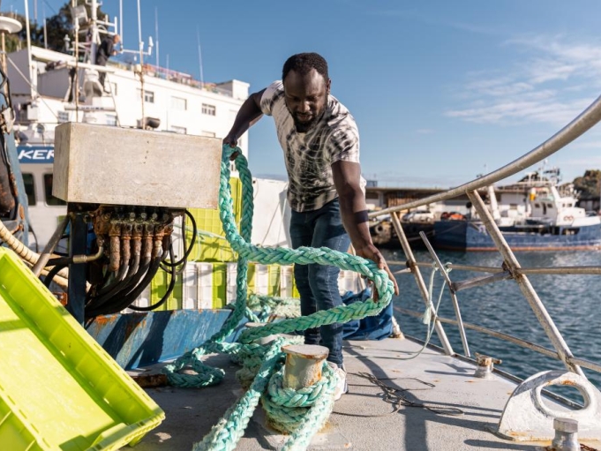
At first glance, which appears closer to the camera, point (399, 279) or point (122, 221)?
point (122, 221)

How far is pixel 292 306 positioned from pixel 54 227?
7547 mm

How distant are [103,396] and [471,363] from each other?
2.48 m

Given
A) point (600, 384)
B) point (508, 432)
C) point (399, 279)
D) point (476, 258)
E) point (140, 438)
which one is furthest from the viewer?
point (476, 258)

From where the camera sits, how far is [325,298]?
102 inches

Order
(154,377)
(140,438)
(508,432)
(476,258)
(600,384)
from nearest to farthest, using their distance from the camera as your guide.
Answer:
(140,438)
(508,432)
(154,377)
(600,384)
(476,258)

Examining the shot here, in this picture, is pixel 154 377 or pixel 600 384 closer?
pixel 154 377

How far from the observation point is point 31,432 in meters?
1.31

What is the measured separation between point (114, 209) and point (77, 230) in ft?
0.78

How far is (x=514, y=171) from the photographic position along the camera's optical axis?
8.31ft

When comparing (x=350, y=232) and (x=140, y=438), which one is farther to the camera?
(x=350, y=232)

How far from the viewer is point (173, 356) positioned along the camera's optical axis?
321 centimetres

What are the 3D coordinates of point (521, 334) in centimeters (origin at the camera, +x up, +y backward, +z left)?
(-271, -1304, -551)

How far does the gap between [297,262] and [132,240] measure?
2.32 ft

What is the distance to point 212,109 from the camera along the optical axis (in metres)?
27.9

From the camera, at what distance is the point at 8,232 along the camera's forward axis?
2843 mm

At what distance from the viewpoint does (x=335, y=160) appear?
240 cm

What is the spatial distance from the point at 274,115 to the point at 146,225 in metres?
1.01

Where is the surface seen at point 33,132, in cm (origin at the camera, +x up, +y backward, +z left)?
(202, -1110, 583)

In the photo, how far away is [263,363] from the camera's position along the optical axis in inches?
88.1

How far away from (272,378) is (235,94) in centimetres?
2882

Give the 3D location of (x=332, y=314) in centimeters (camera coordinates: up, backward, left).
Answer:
(-39, -224, -14)

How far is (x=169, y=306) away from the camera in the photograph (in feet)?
24.2
